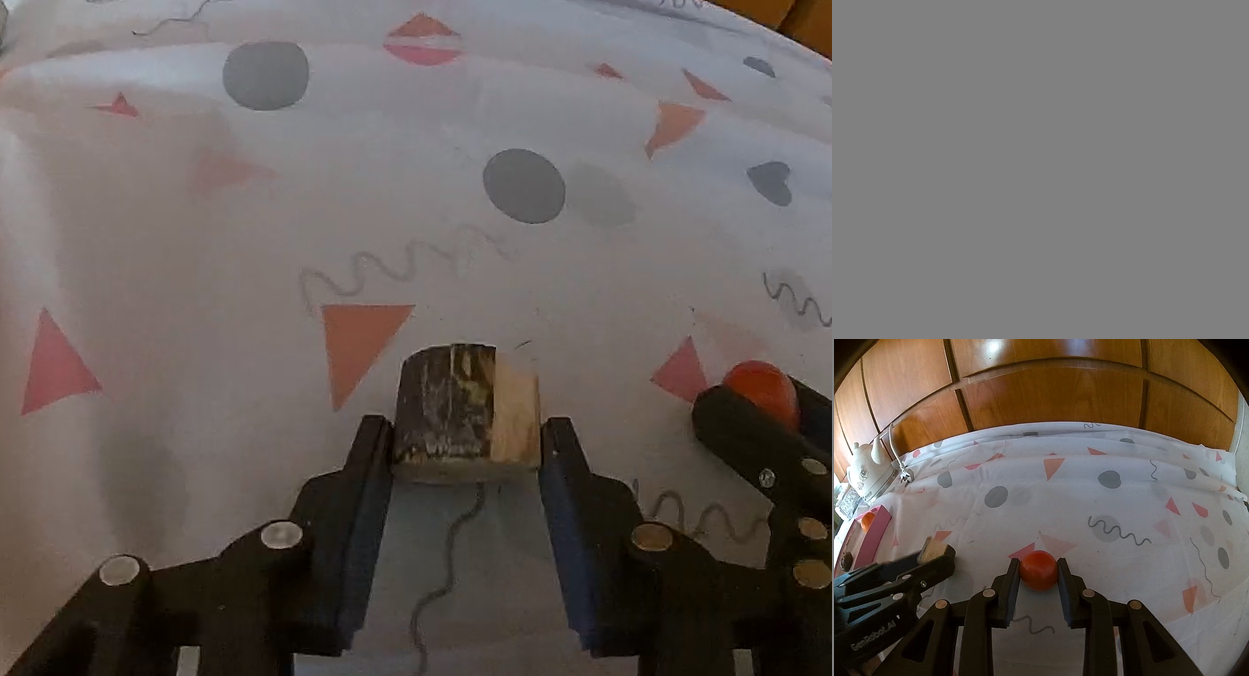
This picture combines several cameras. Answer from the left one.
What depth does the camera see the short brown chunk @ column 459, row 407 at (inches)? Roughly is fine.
That's 4 inches.

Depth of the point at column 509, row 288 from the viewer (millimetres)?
I'd say 165 millimetres.

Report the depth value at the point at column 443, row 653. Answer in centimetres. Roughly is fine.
Roughly 11 centimetres from the viewpoint.

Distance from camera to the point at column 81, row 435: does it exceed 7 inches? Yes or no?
No.

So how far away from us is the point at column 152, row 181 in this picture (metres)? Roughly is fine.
The camera is 0.15 metres from the point at column 152, row 181.

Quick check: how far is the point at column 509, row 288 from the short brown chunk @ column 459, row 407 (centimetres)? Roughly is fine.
Roughly 7 centimetres.

